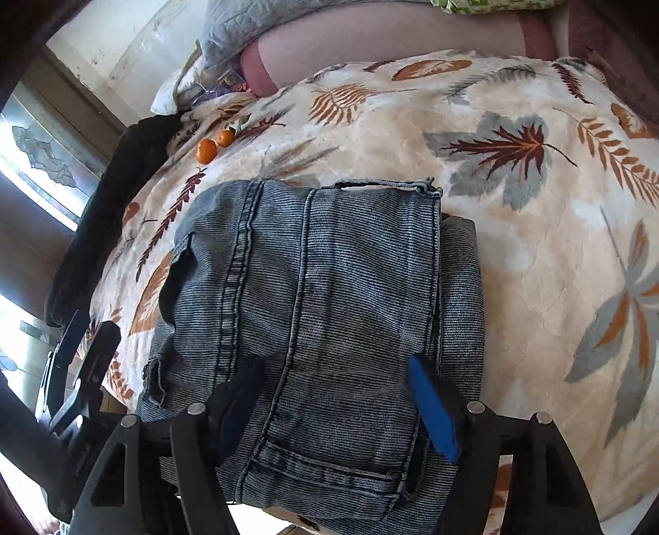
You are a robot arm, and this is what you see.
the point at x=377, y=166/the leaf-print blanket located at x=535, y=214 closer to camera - the leaf-print blanket located at x=535, y=214
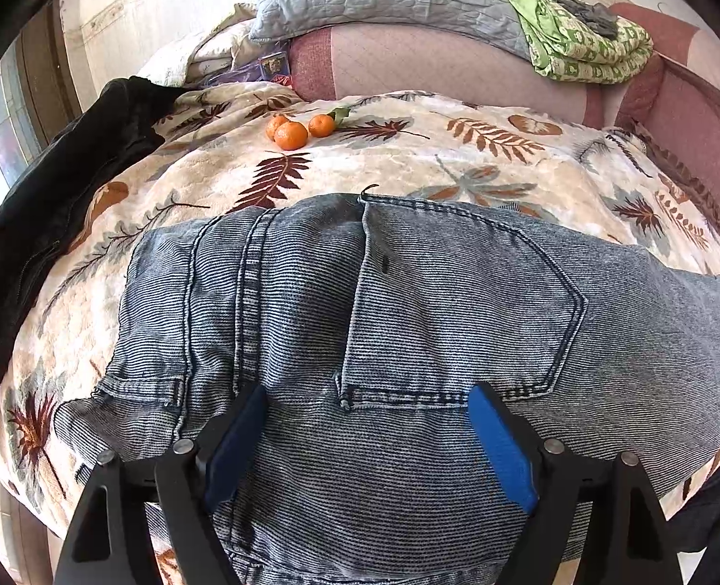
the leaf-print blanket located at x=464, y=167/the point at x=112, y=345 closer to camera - the point at x=112, y=345
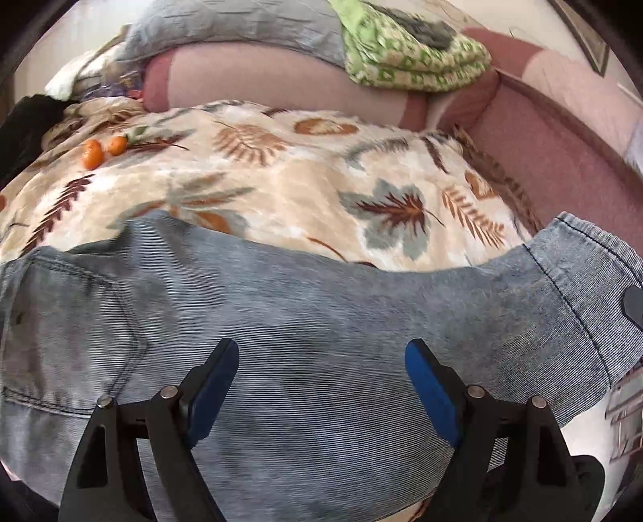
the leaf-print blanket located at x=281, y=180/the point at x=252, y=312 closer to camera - the point at x=252, y=312
